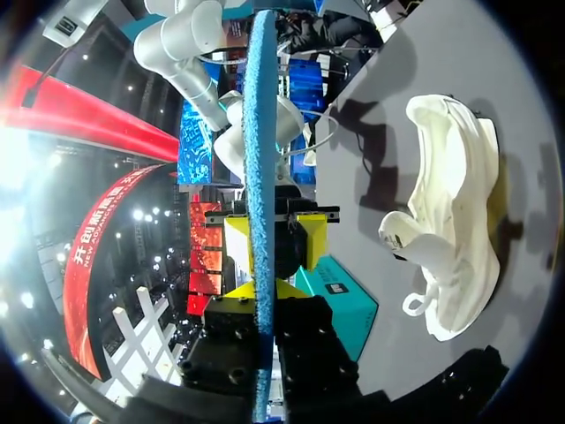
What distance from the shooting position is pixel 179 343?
5249 mm

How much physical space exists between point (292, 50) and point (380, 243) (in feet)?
5.149

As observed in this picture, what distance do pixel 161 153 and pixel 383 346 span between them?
600.7 centimetres

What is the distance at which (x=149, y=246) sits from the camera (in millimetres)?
5005

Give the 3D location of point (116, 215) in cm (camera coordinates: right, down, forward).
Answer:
(-419.1, 10.0, 359.6)

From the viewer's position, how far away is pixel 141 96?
12.006 feet

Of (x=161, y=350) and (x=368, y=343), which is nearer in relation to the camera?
(x=368, y=343)

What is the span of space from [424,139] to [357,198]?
0.361m

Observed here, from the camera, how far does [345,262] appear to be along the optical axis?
1.832ft

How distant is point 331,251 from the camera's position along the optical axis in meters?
0.698

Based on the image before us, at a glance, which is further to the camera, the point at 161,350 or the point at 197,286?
the point at 197,286

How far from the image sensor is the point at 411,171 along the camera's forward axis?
0.877 ft

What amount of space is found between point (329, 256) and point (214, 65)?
2754 millimetres

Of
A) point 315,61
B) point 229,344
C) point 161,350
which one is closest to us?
point 229,344

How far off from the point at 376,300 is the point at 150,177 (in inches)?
246.85

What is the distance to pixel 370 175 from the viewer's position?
0.421m

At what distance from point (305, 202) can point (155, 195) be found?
254.10 inches

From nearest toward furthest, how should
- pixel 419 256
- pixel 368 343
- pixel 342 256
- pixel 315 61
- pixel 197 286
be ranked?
1. pixel 419 256
2. pixel 368 343
3. pixel 342 256
4. pixel 315 61
5. pixel 197 286

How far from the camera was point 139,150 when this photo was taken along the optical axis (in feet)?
12.585

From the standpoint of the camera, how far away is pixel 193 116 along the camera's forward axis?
2.065m

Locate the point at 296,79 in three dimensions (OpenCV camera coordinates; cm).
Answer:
(26.9, -176.3, 205.3)

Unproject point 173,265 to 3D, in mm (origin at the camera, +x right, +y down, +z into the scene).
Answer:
(-4027, 2122, 6332)

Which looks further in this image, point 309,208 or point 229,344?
point 309,208
